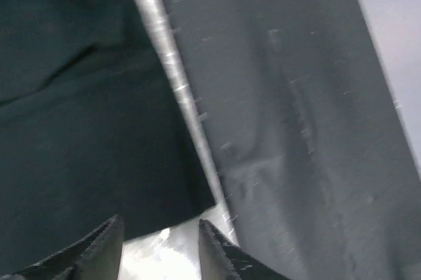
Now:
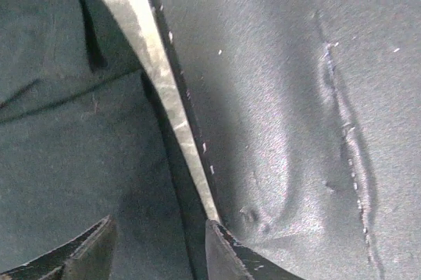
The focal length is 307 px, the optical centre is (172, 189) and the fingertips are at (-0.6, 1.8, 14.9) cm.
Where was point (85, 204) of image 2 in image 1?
[109, 146]
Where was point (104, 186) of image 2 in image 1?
[124, 131]
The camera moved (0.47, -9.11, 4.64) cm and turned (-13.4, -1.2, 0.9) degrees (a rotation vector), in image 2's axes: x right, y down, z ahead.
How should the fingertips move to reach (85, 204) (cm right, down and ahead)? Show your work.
Match in image 1: (109, 146)
Lens distortion: small
With the camera's turn undone = (109, 146) rotated by (13.4, 1.2, -0.9) degrees = (111, 70)
Disparity in y = 70 − 204 = -134 px
Pixels from centre = 70 − 189 = -119 px
Depth = (focal length × move down − pixels from centre × move ahead) ÷ disparity = (307 × (-9.11) − (-119) × 4.64) ÷ (-134) = (-2796.77 − (-552.16)) ÷ (-134) = -2244.61 ÷ (-134) = 16.8 cm
Right of the camera = (x − centre x) × depth ÷ focal length = (85 − 172) × 16.8 ÷ 307 = -4.8 cm
Down from the camera = (y − centre y) × depth ÷ focal length = (204 − 189) × 16.8 ÷ 307 = 0.8 cm
From the fingertips = (right, down, depth) − fingertips = (-4.8, 0.8, 16.8) − (-0.6, 1.8, 14.9) = (-4.2, -1.0, 1.9) cm
If I closed now, would that point be between the fingertips? no
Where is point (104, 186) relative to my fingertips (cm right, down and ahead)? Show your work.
Match in image 1: (124, 131)
Lens distortion: small
With the camera's turn undone = (124, 131) rotated by (13.4, 1.2, -0.9) degrees = (126, 53)
Disparity in y = 53 − 186 = -133 px
Pixels from centre = 53 − 189 = -136 px
Depth = (focal length × move down − pixels from centre × move ahead) ÷ disparity = (307 × (-9.11) − (-136) × 4.64) ÷ (-133) = (-2796.77 − (-631.04)) ÷ (-133) = -2165.73 ÷ (-133) = 16.3 cm
Right of the camera = (x − centre x) × depth ÷ focal length = (104 − 172) × 16.3 ÷ 307 = -3.6 cm
Down from the camera = (y − centre y) × depth ÷ focal length = (186 − 189) × 16.3 ÷ 307 = -0.2 cm
From the fingertips = (right, down, depth) − fingertips = (-3.6, -0.2, 16.3) − (-0.6, 1.8, 14.9) = (-3.0, -2.0, 1.4) cm
If I closed now, would that point be between the fingertips? no
